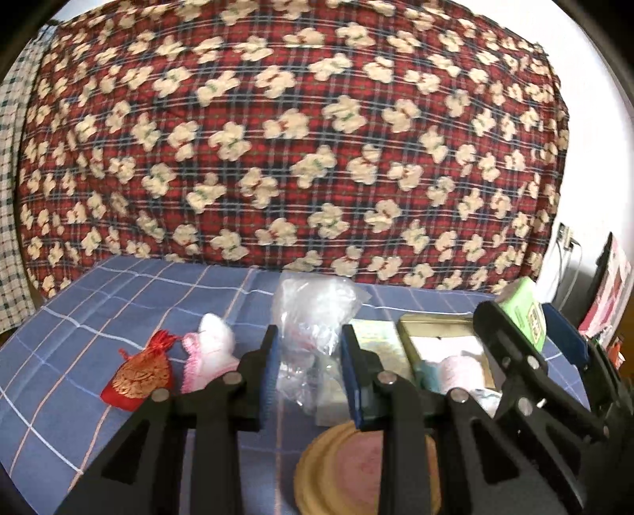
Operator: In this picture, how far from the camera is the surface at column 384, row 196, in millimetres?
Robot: 441 mm.
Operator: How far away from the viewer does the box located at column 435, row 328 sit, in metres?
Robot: 0.339 m.
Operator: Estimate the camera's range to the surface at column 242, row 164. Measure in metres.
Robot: 0.387 m.
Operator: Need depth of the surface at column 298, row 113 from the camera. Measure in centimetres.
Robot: 35.6 cm.
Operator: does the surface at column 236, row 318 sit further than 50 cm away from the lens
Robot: No.
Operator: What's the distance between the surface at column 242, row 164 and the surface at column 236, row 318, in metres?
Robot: 0.262 m.
